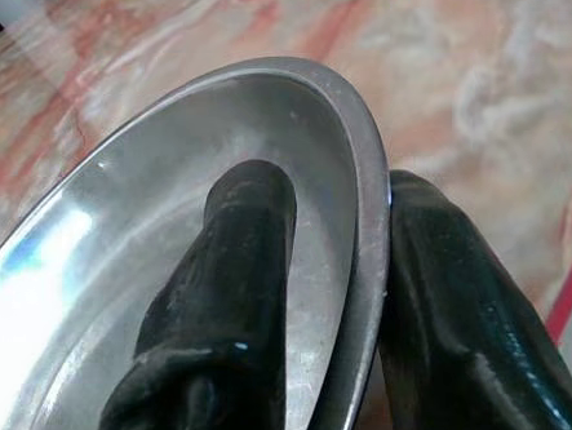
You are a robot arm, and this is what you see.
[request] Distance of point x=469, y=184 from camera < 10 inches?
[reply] yes
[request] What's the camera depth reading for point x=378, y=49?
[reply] 8.9 inches
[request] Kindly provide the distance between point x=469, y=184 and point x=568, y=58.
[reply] 2.4 inches
